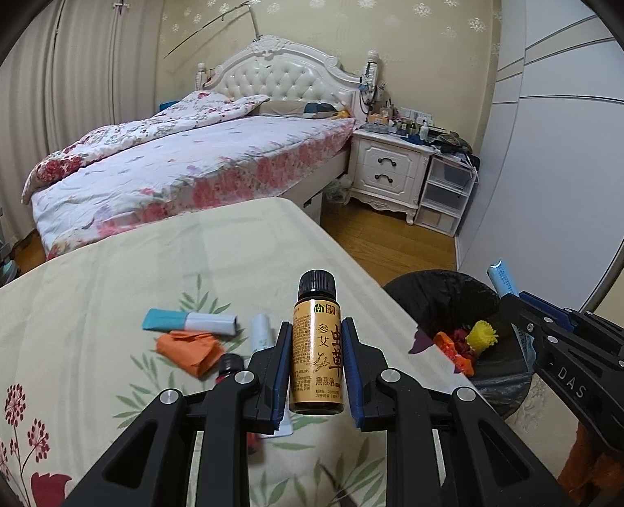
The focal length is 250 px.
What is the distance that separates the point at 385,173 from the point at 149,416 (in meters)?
1.693

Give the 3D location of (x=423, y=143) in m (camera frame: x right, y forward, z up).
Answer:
(0.713, 1.402, 0.723)

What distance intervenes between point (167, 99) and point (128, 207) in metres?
2.971

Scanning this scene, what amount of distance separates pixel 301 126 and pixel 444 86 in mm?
1212

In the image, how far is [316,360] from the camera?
0.093 m

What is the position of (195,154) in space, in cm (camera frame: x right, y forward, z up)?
(-37.2, 69.7, 32.0)

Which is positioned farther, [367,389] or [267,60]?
[267,60]

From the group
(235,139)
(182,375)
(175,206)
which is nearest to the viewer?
(182,375)

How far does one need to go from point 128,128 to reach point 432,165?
6.864 feet

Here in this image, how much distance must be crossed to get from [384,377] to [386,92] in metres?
2.075

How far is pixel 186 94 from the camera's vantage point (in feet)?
7.451

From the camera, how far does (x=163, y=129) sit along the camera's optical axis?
1046mm

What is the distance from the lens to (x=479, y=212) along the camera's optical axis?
3.781 feet

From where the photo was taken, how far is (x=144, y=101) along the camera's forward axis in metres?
1.995

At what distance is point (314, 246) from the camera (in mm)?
295

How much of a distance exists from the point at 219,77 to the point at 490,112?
244.2 cm

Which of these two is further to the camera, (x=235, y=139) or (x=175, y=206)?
(x=235, y=139)

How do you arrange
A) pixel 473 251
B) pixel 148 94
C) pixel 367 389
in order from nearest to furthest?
pixel 367 389, pixel 473 251, pixel 148 94

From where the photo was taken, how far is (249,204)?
372mm

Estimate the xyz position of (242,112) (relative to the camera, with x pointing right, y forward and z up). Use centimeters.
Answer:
(-48.7, 151.5, 99.1)

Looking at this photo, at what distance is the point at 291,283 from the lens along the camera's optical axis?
245mm

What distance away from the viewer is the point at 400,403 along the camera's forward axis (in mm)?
58

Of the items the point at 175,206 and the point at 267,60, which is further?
the point at 267,60
